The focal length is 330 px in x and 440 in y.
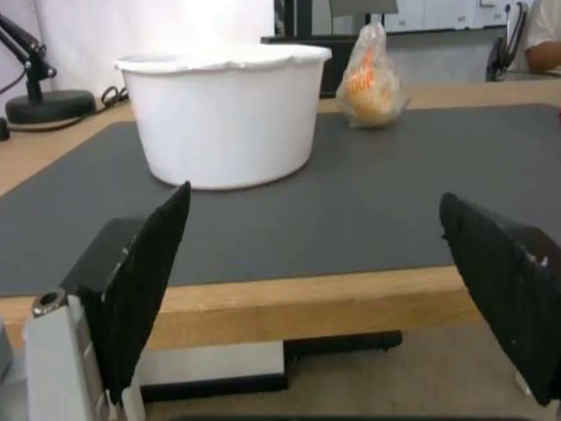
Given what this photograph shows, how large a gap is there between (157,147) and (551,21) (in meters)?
2.228

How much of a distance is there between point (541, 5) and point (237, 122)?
221.1 centimetres

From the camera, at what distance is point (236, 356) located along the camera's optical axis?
1.139 m

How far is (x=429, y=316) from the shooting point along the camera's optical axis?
0.716 ft

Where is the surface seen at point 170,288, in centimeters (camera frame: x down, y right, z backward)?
(3.9, -7.4, -22.0)

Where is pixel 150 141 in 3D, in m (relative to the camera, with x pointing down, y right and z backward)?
(-0.051, -0.127, -0.321)

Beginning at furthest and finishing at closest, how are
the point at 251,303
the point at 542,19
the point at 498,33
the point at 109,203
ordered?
the point at 498,33 > the point at 542,19 > the point at 109,203 > the point at 251,303

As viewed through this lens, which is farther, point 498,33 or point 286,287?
point 498,33

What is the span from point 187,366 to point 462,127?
102.7 centimetres

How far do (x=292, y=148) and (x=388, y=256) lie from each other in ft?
0.467

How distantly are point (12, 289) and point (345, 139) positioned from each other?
1.223ft

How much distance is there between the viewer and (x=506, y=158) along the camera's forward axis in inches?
14.72

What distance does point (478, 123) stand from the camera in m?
0.499

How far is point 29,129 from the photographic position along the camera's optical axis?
21.96 inches

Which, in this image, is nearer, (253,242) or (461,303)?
(461,303)

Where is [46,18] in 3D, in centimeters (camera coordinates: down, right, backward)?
(-33.3, -54.0, -75.2)

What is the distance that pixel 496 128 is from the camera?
476 millimetres

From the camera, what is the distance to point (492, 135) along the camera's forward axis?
0.446 meters

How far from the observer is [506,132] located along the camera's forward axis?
0.456m

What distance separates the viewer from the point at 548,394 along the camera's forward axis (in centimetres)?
7.9

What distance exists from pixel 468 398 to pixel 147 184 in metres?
1.207

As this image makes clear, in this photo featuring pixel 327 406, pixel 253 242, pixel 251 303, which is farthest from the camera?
pixel 327 406

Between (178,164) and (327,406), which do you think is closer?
(178,164)
